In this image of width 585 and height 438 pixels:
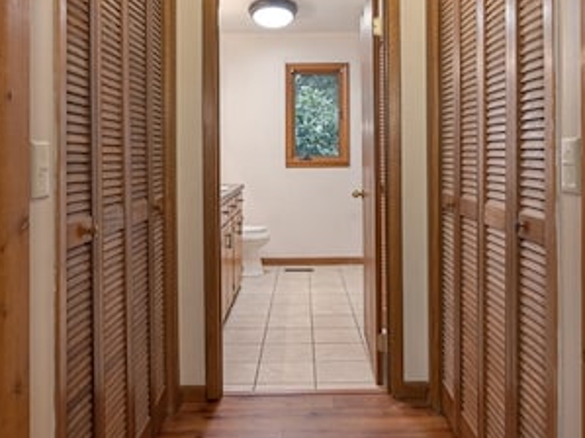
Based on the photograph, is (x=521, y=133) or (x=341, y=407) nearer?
(x=521, y=133)

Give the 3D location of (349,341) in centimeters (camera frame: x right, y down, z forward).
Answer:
(35, 72, 367)

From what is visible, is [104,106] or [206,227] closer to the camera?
[104,106]

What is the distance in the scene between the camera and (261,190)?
6051 mm

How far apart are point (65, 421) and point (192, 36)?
5.77 ft

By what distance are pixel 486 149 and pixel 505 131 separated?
0.18 m

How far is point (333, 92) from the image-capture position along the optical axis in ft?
19.6

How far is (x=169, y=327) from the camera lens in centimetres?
270

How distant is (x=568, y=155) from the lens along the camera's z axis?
1264mm

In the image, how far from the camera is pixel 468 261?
226 centimetres

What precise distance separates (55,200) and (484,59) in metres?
1.42

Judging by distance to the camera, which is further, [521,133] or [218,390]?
[218,390]

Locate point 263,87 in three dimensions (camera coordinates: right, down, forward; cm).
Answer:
(-30, -136, 593)

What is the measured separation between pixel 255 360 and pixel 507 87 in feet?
7.24

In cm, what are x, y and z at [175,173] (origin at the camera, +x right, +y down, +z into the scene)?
(-53, -22, 267)

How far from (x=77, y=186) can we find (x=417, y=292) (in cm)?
171

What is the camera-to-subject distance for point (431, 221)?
8.85 feet

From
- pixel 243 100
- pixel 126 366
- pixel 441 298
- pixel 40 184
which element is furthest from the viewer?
pixel 243 100

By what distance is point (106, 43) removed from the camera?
181 centimetres

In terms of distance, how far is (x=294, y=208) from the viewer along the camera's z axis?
19.9ft

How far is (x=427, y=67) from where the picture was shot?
262cm

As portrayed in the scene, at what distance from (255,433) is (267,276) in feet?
10.1

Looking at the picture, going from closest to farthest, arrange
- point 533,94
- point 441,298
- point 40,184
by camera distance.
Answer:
point 40,184 → point 533,94 → point 441,298
